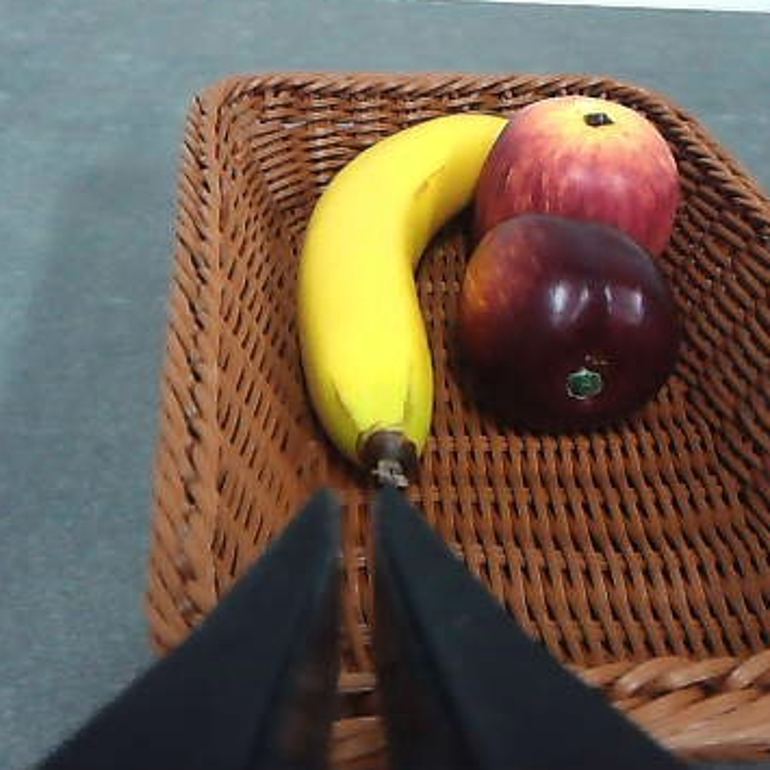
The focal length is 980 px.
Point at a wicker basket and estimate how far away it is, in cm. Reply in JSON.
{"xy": [231, 408], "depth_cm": 23.8}
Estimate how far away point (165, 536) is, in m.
0.192
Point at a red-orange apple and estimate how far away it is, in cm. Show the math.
Pixel: (582, 163)
Opposite edges: (486, 159), (680, 181)
Size in pixels = sqrt((680 - 486)**2 + (181 - 159)**2) = 195 px
Actual size ~ 6.6 cm
Depth = focal length * actual size / size in pixels = 980 * 6.6 / 195 = 33.2 cm
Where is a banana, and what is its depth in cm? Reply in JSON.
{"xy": [376, 283], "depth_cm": 29.5}
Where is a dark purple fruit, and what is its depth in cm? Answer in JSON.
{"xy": [567, 322], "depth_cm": 27.4}
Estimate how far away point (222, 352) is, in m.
0.247
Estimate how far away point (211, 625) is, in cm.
8.9
